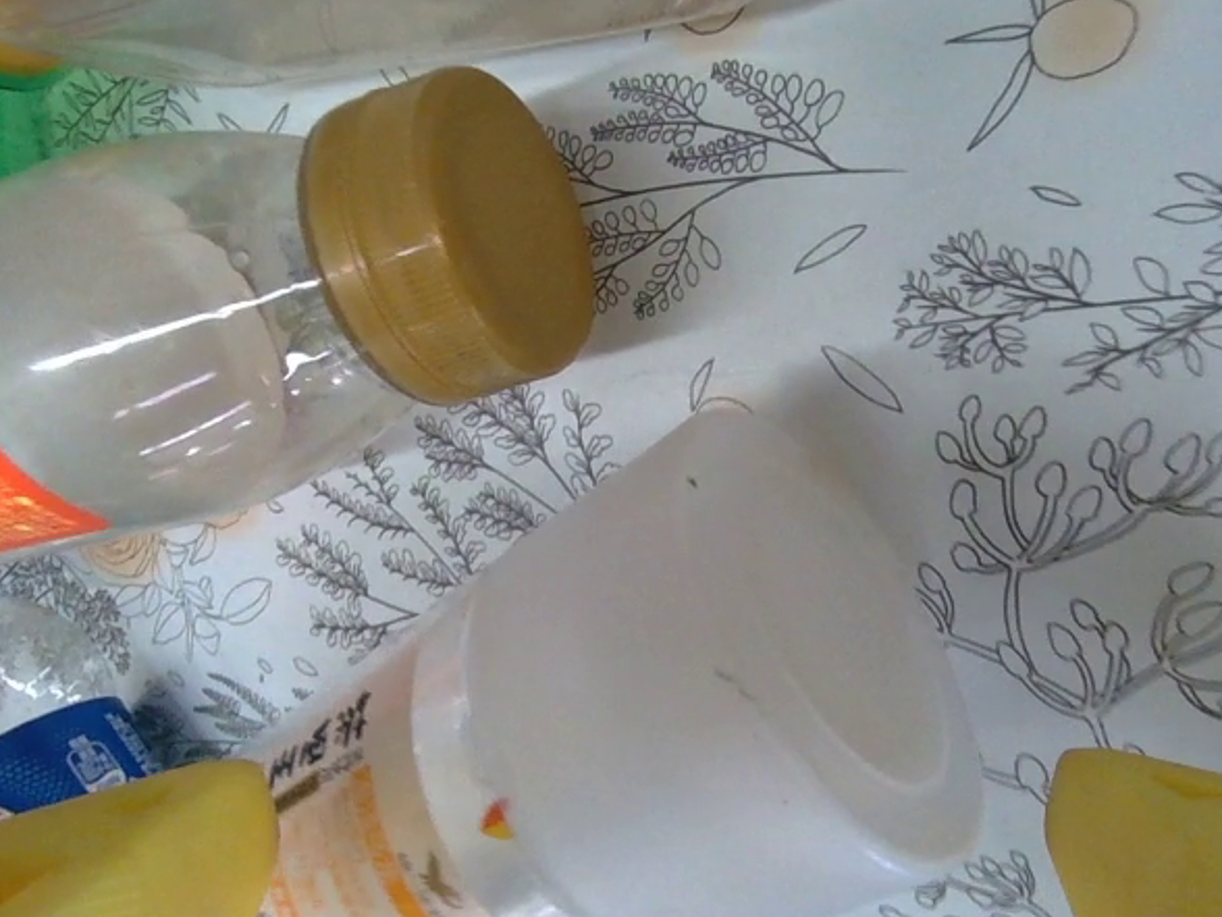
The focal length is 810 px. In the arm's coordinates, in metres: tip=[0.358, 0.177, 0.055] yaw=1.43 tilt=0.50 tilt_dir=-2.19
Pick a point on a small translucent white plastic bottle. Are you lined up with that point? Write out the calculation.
Small translucent white plastic bottle: at (219, 310)
Spot straight below the gripper: (662, 797)
Error right in the picture ≈ -0.060 m
Error up in the picture ≈ 0.056 m
Picture right, in the arm's axes = (cos(yaw), sin(yaw)) = (cos(1.43), sin(1.43)) = (0.140, 0.990)
Picture up, in the arm's axes = (-sin(yaw), cos(yaw)) = (-0.990, 0.140)
Move = error right × picture right + error up × picture up = -0.060 × (0.140, 0.990) + 0.056 × (-0.990, 0.140) = (-0.064, -0.052) m
Goal = tip + move = (0.358, 0.177) + (-0.064, -0.052) = (0.294, 0.125) m
Distance to move = √((-0.064)² + (-0.052)²) = 0.082 m
Lined up (within 0.02 m)? 0.082 ≥ 0.02, so no
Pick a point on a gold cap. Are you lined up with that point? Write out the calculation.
Gold cap: at (441, 217)
Spot straight below the gripper: (662, 797)
Error right in the picture ≈ -0.024 m
Error up in the picture ≈ 0.065 m
Picture right, in the arm's axes = (cos(yaw), sin(yaw)) = (cos(1.43), sin(1.43)) = (0.140, 0.990)
Picture up, in the arm's axes = (-sin(yaw), cos(yaw)) = (-0.990, 0.140)
Move = error right × picture right + error up × picture up = -0.024 × (0.140, 0.990) + 0.065 × (-0.990, 0.140) = (-0.068, -0.015) m
Goal = tip + move = (0.358, 0.177) + (-0.068, -0.015) = (0.290, 0.162) m
Distance to move = √((-0.068)² + (-0.015)²) = 0.070 m
Lined up (within 0.02 m)? 0.070 ≥ 0.02, so no
